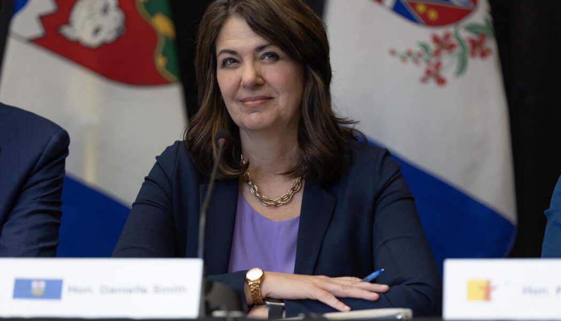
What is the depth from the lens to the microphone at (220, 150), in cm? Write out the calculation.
Opposite edges: (225, 130), (198, 258)
True span parallel to the image plane ≈ 17.1 cm
Span in pixels = √((225 − 198)² + (258 − 130)²) = 131 px
Focal length ≈ 2320 px
Distance from the camera = focal length × true span ÷ span in pixels = 2320 × 17.1 ÷ 131 = 302.8 cm
